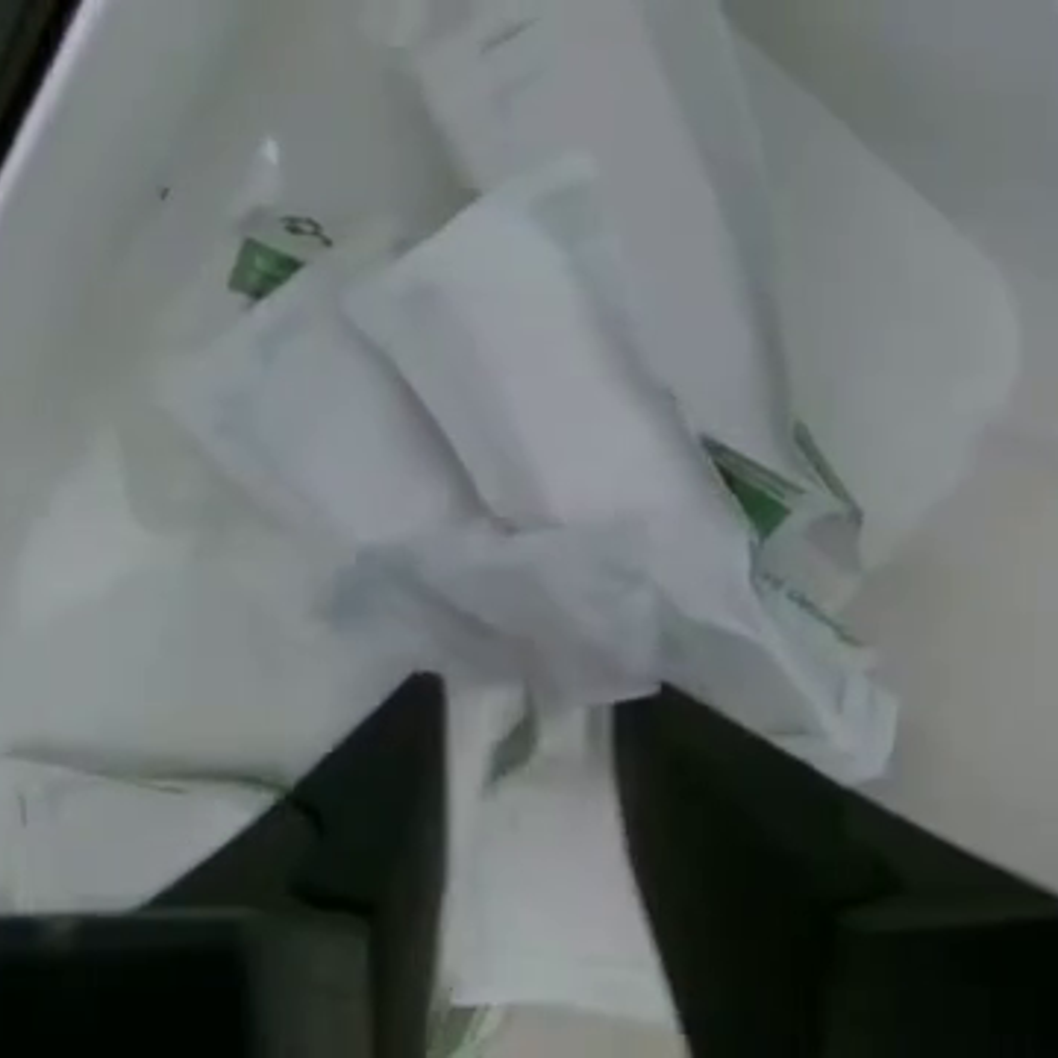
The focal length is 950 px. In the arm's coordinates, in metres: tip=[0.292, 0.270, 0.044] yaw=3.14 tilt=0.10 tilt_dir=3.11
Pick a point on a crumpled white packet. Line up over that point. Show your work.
Crumpled white packet: at (512, 468)
Going straight down, the gripper lands at: (506, 662)
Error right in the picture ≈ 0.000 m
Error up in the picture ≈ 0.024 m
Picture right, in the arm's axes = (cos(yaw), sin(yaw)) = (cos(3.14), sin(3.14)) = (-1.000, 0.002)
Picture up, in the arm's axes = (-sin(yaw), cos(yaw)) = (-0.002, -1.000)
Move = error right × picture right + error up × picture up = 0.000 × (-1.000, 0.002) + 0.024 × (-0.002, -1.000) = (0.000, -0.024) m
New position = tip + move = (0.292, 0.270) + (0.000, -0.024) = (0.292, 0.246) m
Length of the move = √(0.000² + (-0.024)²) = 0.024 m
Lined up before moving (within 0.02 m)? 0.024 ≥ 0.02, so no
